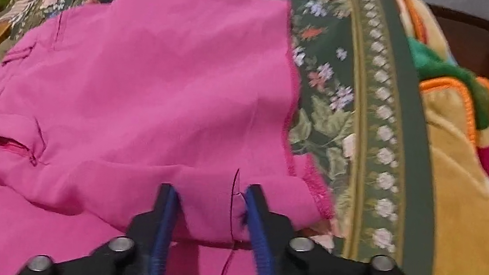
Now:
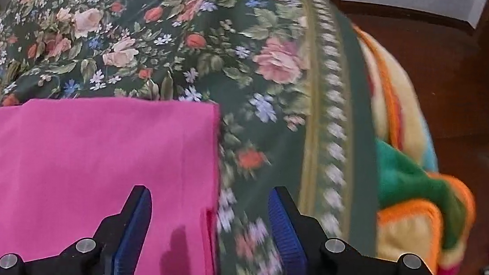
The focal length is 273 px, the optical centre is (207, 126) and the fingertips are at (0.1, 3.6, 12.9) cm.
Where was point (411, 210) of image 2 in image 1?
[444, 83]
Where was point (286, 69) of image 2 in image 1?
out of view
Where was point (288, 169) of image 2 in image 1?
[341, 37]
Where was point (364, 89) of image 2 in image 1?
[392, 7]
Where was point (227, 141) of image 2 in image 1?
[291, 24]
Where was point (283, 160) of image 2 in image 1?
[336, 32]
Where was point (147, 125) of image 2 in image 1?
[231, 10]
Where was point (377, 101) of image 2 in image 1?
[404, 15]
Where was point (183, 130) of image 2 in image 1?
[261, 10]
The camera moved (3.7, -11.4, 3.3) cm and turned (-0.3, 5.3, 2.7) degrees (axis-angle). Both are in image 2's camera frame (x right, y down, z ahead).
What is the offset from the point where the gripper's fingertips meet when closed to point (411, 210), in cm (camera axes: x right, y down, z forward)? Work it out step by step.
Same point in image 1: (444, 83)
Lens distortion: too large to triangulate
Estimated depth ~ 15.9 cm
Right of the camera ~ 15.7 cm
Down from the camera ~ 6.4 cm
From the fingertips = (right, down, depth) - fingertips = (15.7, 6.4, 15.9) - (0.1, 3.6, 12.9) = (15.6, 2.8, 3.0) cm
Between the fingers? no
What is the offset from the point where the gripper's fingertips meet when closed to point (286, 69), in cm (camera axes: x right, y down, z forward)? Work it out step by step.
Same point in image 1: out of view, so can't triangulate
Estimated depth ~ 24.9 cm
Right of the camera ~ 7.6 cm
Down from the camera ~ -5.4 cm
From the fingertips = (right, down, depth) - fingertips = (7.6, -5.4, 24.9) - (0.1, 3.6, 12.9) = (7.5, -9.0, 12.0) cm
Between the fingers? no
